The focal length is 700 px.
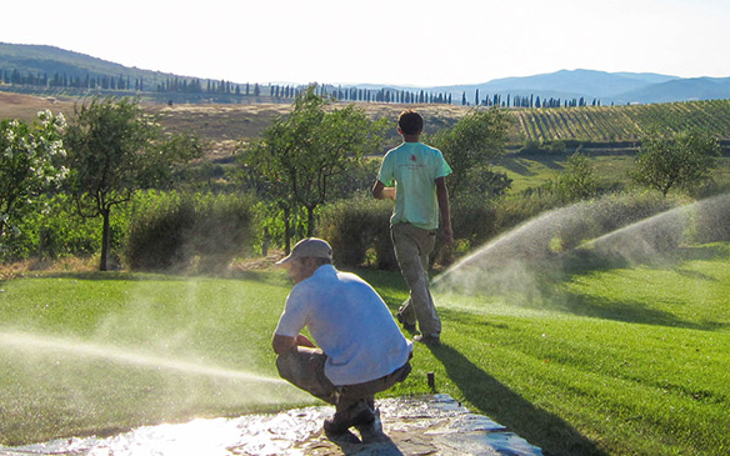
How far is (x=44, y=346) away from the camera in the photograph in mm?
8118

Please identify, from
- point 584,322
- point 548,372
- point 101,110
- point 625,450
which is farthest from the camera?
point 101,110

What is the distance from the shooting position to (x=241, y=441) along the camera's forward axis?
18.2ft

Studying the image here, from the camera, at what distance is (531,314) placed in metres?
15.1

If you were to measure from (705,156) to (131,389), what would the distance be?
139 ft

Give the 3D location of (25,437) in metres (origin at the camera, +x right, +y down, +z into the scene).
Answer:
(-2.67, 1.65, 5.52)

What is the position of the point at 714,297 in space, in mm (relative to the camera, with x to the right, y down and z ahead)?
(9979, 1998, 20109)

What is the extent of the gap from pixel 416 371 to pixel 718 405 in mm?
2866

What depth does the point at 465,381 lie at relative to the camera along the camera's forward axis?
7207mm

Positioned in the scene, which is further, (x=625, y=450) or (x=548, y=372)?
(x=548, y=372)

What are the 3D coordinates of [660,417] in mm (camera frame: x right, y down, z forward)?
(2553, 1640, 6077)

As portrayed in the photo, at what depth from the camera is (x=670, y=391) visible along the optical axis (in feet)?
23.0

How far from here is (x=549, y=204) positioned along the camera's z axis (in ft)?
108

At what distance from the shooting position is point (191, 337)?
8995mm

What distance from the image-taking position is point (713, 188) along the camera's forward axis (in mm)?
40535

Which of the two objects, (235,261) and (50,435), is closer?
(50,435)

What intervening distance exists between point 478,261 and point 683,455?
2234 centimetres

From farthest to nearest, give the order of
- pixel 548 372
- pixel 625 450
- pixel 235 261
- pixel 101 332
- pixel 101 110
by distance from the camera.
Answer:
pixel 235 261 → pixel 101 110 → pixel 101 332 → pixel 548 372 → pixel 625 450

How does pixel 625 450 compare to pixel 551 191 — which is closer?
pixel 625 450

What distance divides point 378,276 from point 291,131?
604 cm

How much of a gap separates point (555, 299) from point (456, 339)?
11.8m

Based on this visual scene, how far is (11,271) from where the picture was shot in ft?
56.4

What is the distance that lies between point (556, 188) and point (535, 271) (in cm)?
1354
